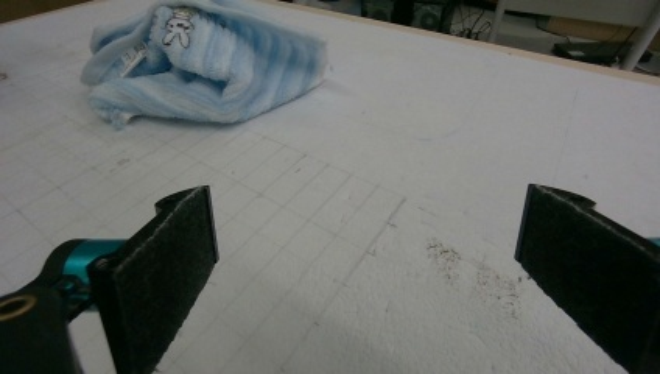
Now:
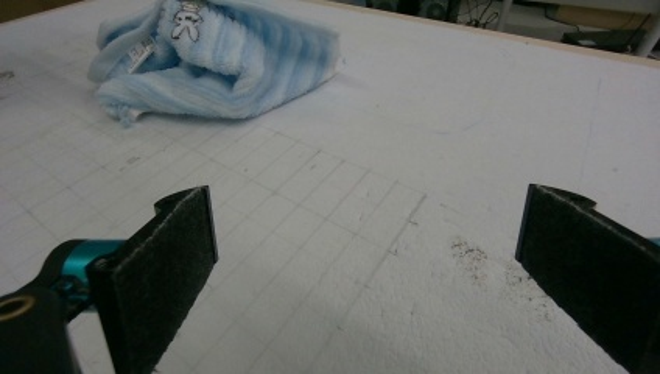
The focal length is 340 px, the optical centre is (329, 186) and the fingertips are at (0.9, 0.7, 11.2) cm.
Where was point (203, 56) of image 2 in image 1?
[193, 63]
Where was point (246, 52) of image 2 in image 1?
[236, 58]
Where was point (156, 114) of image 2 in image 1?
[147, 117]
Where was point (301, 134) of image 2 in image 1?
[288, 139]
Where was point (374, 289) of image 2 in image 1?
[351, 287]
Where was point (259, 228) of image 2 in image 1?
[243, 228]
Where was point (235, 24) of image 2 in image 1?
[226, 31]
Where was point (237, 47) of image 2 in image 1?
[227, 54]
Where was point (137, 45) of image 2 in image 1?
[130, 50]
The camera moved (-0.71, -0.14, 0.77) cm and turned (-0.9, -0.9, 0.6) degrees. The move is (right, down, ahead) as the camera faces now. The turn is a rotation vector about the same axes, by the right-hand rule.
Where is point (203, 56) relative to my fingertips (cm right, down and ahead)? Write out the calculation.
Match in image 1: (193, 63)
Lens distortion: small
Corrected for the turn = (193, 63) rotated by (0.9, 0.9, -0.6) degrees = (197, 59)
Disparity in x = 197 - 203 = -6 px, too small to triangulate
Depth by eye ≈ 23.8 cm
Right of the camera = (x - centre x) * depth / focal length = (203 - 329) * 23.8 / 340 = -8.8 cm
Down from the camera = (y - centre y) * depth / focal length = (56 - 186) * 23.8 / 340 = -9.1 cm
From the fingertips = (right, down, depth) - fingertips = (-8.8, -9.1, 23.8) - (0.9, 0.7, 11.2) = (-9.7, -9.8, 12.6) cm
Between the fingers? no
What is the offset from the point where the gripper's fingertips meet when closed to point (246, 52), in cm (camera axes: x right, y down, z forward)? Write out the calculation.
Match in image 1: (236, 58)
Lens distortion: small
Corrected for the turn = (236, 58) rotated by (0.9, 0.9, -0.6) degrees = (240, 53)
Disparity in x = 240 - 246 = -6 px, too small to triangulate
Depth by eye ≈ 24.8 cm
Right of the camera = (x - centre x) * depth / focal length = (246 - 329) * 24.8 / 340 = -6.1 cm
Down from the camera = (y - centre y) * depth / focal length = (52 - 186) * 24.8 / 340 = -9.8 cm
From the fingertips = (right, down, depth) - fingertips = (-6.1, -9.8, 24.8) - (0.9, 0.7, 11.2) = (-7.0, -10.5, 13.6) cm
Between the fingers? no
